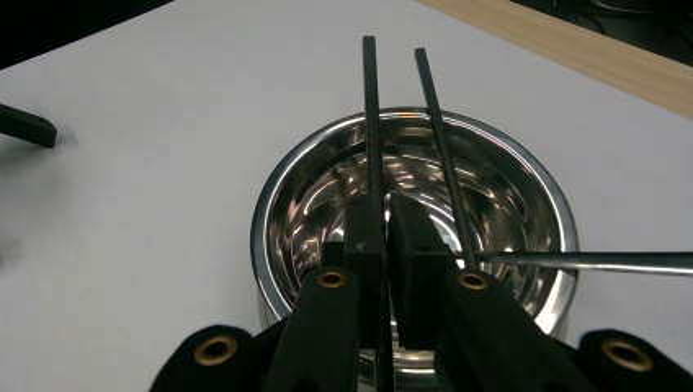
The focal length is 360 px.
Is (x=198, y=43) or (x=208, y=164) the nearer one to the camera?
(x=208, y=164)

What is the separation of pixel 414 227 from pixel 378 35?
289 millimetres

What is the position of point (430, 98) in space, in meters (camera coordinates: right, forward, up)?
(0.045, 0.189, 0.052)

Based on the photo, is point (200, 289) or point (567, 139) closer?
point (200, 289)

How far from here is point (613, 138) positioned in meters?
0.238

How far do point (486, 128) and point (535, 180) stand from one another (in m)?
0.037

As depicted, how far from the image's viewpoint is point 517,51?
0.299 m

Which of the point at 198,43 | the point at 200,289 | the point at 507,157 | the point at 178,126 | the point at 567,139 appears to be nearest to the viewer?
the point at 507,157

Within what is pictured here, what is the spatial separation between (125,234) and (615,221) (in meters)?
0.295

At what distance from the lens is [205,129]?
0.894ft

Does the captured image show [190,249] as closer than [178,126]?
Yes

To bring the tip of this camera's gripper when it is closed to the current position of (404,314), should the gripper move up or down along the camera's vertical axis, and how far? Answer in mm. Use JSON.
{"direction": "down", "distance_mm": 19}

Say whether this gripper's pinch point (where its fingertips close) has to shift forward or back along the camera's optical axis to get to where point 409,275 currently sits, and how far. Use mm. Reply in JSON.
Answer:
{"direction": "back", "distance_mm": 38}

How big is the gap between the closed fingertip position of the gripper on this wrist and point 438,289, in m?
0.042

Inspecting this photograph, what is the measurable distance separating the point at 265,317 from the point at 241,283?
2.8 cm

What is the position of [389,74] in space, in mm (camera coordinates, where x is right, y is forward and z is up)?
(36, 294, 101)

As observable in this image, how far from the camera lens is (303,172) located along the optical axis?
0.599 feet

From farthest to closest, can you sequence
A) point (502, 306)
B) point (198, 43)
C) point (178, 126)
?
point (198, 43) → point (178, 126) → point (502, 306)

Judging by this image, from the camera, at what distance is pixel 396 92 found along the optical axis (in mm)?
281

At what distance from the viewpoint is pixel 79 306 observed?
0.649 ft

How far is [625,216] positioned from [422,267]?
0.196 meters

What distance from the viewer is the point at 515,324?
0.187 ft

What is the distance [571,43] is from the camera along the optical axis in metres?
0.337

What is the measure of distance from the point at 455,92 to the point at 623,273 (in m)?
0.163

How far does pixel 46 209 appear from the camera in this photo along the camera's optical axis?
0.787 feet

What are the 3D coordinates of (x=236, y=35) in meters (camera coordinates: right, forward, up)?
(-0.107, 0.345, 0.157)

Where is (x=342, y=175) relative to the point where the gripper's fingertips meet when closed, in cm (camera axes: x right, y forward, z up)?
(-1.1, 8.4, 1.8)
